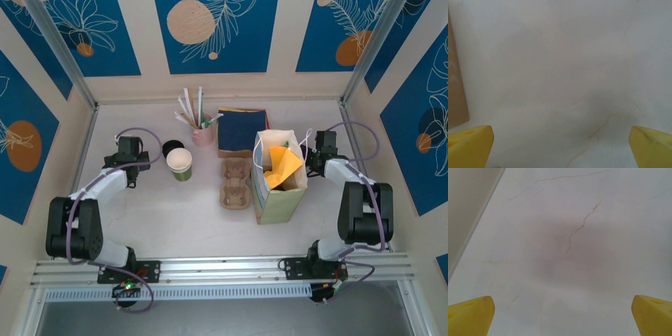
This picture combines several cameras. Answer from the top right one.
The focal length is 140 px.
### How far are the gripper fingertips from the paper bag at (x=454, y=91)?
15.8 centimeters.

